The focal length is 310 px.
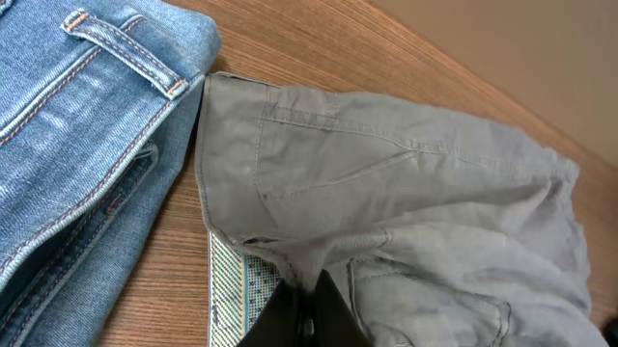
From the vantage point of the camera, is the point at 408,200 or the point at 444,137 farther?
the point at 444,137

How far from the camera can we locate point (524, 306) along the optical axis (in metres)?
0.28

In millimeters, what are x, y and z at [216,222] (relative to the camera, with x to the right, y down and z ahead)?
(-54, 28, 182)

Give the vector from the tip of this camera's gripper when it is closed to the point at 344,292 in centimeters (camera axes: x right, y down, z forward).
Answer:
(2.5, 4.8, 12.2)

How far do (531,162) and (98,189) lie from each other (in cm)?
42.8

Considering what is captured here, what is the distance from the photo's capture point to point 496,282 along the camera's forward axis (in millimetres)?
269

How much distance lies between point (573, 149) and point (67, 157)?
59.5 cm

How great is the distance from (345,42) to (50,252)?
24.4cm

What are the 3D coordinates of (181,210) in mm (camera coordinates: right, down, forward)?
(-73, 21, 177)

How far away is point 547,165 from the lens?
1.269 ft

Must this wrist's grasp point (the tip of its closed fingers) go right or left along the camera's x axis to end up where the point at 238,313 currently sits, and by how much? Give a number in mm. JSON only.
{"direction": "left", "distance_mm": 36}

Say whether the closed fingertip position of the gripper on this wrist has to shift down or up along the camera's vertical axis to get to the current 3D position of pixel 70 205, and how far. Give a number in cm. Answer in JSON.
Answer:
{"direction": "up", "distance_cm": 2.2}

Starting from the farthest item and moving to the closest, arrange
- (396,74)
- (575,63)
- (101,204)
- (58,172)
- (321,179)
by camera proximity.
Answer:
(575,63)
(396,74)
(321,179)
(101,204)
(58,172)

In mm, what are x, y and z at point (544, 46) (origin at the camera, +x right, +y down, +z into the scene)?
(235, -128, 311)

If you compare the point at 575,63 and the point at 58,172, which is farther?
the point at 575,63

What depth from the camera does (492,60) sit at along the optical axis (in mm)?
340

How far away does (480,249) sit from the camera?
0.887 feet

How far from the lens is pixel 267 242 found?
19.4cm

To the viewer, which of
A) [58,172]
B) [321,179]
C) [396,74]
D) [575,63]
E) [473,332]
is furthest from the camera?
[575,63]

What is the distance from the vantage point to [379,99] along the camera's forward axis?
265mm

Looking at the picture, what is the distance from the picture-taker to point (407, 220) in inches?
10.04

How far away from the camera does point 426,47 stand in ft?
1.07

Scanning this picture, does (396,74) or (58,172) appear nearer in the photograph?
(58,172)

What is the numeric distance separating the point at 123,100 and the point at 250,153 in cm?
8.5

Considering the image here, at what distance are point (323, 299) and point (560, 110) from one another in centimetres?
48.3

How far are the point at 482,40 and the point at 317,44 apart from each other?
0.18 meters

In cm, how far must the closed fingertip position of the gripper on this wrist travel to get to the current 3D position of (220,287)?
8.9
